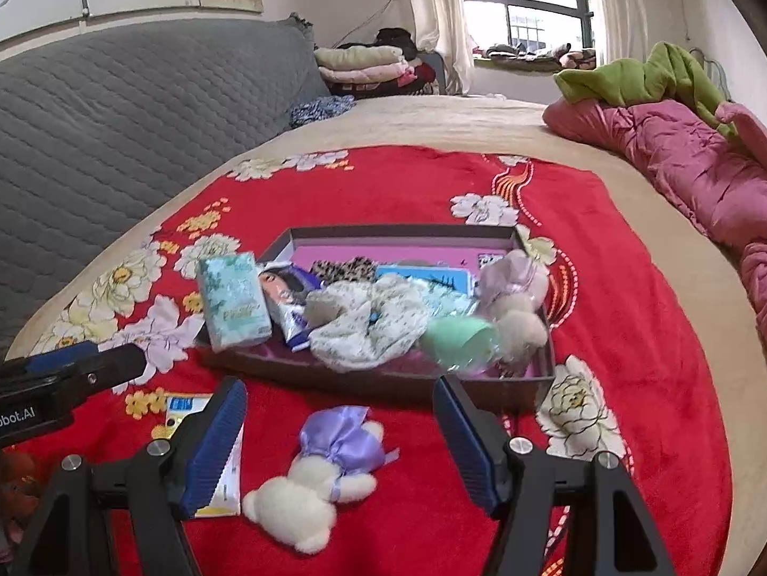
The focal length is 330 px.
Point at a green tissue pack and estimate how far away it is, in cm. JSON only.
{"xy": [234, 300], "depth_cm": 25.7}
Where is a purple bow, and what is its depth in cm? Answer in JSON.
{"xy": [337, 441], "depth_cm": 19.5}
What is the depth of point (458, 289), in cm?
32.2
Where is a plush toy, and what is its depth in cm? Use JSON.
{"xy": [514, 306], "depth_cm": 22.7}
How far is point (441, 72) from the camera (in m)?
1.996
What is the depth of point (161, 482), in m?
0.061
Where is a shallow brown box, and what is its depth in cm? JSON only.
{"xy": [536, 380], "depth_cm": 18.4}
